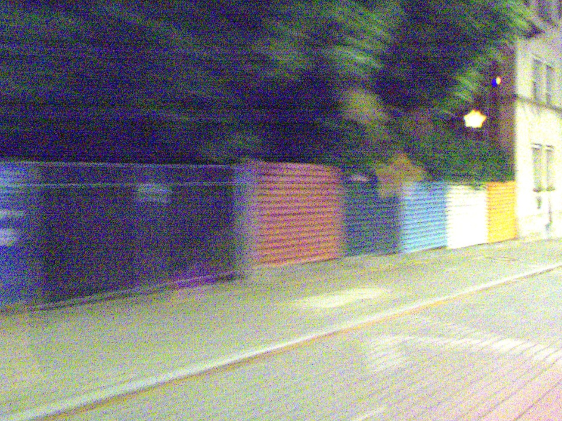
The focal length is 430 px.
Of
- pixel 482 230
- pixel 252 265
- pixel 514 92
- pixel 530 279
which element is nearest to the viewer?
pixel 252 265

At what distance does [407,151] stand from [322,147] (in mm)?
2568

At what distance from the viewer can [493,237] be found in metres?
13.2

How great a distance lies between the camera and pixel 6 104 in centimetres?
532

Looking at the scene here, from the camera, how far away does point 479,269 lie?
9.04m

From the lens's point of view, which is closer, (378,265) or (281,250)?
(281,250)

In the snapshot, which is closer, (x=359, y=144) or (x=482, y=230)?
(x=359, y=144)

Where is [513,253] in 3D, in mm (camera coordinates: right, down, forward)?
(6150, 1103, 11679)

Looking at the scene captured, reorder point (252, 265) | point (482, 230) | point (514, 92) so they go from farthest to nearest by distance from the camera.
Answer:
point (514, 92)
point (482, 230)
point (252, 265)

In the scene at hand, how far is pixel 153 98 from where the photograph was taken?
6.10m

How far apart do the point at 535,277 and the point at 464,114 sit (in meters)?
8.58

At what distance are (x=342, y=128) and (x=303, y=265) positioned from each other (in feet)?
9.64

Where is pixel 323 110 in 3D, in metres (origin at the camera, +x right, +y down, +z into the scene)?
(0.74, -1.69, 7.54)

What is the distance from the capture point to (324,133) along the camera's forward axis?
28.5 ft

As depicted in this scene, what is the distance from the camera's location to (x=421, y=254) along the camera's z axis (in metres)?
10.5

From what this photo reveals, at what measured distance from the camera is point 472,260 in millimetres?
10385

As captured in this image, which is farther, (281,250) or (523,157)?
(523,157)

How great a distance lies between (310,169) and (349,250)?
6.30 ft

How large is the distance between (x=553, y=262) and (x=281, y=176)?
7061mm

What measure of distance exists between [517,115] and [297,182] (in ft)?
29.8

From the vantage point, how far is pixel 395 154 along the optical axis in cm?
974

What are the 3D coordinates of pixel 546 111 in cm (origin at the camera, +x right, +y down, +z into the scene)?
(959, -347, 1586)

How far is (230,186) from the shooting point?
6906mm
